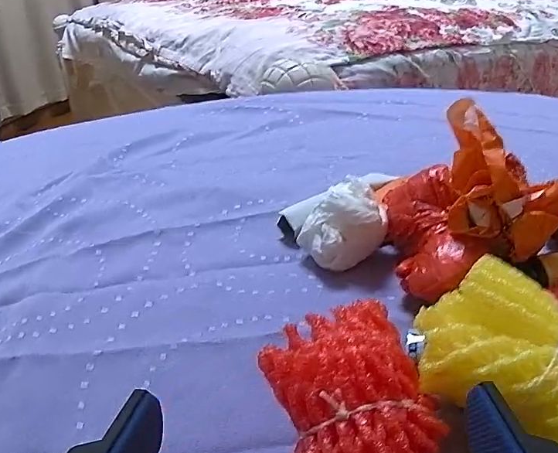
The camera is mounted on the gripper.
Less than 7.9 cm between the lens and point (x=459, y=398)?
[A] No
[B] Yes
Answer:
[A] No
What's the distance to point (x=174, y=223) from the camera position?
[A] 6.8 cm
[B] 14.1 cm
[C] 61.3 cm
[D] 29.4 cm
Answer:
[D] 29.4 cm
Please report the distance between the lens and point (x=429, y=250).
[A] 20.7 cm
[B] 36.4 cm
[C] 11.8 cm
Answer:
[A] 20.7 cm
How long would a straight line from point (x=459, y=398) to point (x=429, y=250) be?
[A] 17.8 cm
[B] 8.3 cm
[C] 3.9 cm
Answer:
[B] 8.3 cm
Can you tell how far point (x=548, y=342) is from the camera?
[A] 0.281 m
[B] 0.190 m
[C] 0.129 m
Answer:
[C] 0.129 m
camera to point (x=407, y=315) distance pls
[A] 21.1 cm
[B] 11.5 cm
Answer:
[A] 21.1 cm
